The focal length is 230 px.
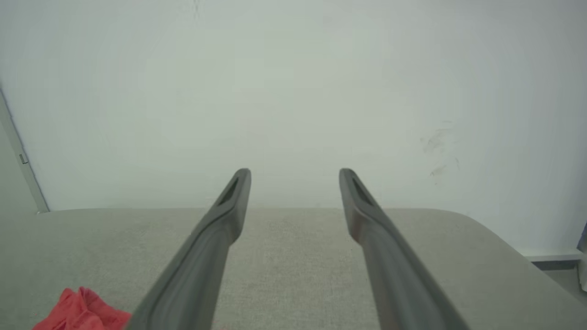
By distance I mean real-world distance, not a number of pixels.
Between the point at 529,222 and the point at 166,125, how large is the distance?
1.16m

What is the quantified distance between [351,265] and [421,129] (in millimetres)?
468

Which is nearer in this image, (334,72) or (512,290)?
(512,290)

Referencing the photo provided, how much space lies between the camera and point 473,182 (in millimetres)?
643

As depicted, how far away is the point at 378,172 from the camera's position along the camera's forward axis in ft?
2.18

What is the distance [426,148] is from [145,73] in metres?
0.85

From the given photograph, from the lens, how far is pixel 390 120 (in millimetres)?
623

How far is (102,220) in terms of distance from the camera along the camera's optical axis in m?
0.50

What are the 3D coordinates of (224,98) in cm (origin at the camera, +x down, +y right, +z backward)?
(-18.2, -19.3, -65.7)

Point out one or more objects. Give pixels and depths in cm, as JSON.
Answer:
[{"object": "garment", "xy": [83, 311], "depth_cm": 21.4}]

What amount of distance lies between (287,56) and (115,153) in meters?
0.65

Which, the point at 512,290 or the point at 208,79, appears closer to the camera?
the point at 512,290

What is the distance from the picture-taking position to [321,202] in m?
0.71

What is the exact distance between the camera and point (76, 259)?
0.36 m

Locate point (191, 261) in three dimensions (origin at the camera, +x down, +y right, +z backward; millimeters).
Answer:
(29, -29, -64)

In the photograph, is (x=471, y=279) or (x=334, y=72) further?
(x=334, y=72)

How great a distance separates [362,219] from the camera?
80mm

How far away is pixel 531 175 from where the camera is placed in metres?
0.62
